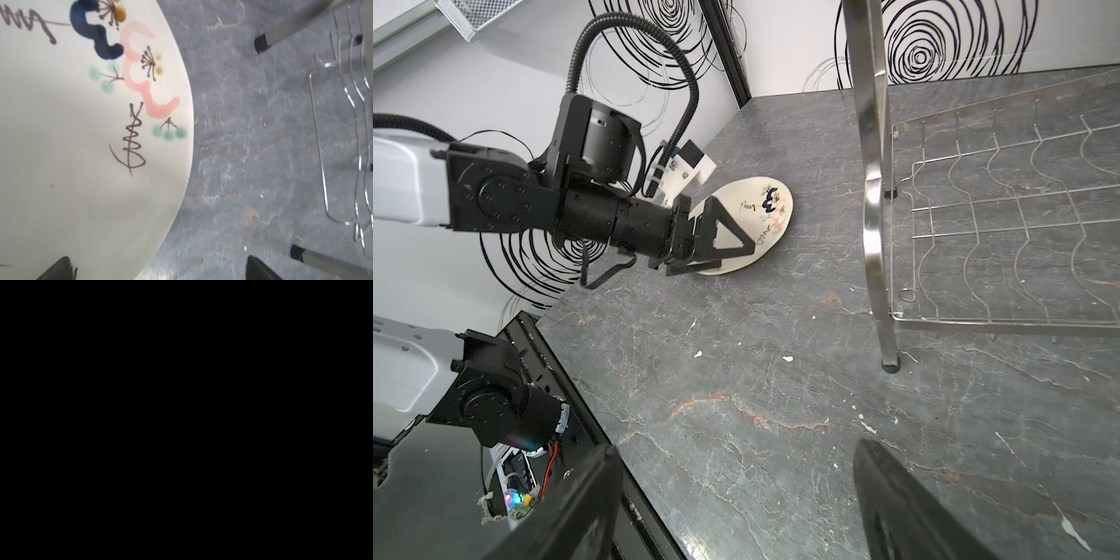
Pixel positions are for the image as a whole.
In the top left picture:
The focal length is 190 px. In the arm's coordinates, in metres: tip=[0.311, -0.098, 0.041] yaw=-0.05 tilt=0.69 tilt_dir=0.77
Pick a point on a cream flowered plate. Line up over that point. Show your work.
Cream flowered plate: at (11, 133)
Going straight down, the gripper lands at: (131, 240)
Gap right in the image ~ -0.065 m
Gap up in the image ~ 0.063 m
Image right, in the arm's axes = (cos(yaw), sin(yaw)) = (cos(-0.05), sin(-0.05)) = (0.999, -0.050)
Image up, in the arm's axes = (-sin(yaw), cos(yaw)) = (0.050, 0.999)
Move = gap right * image right + gap up * image up = -0.065 * (0.999, -0.050) + 0.063 * (0.050, 0.999) = (-0.062, 0.066) m
Target = tip + move = (0.311, -0.098) + (-0.062, 0.066) = (0.249, -0.032) m
Length of the move = sqrt((-0.062)**2 + 0.066**2) = 0.091 m
Lined up already (within 0.02 m)? 0.091 >= 0.02, so no
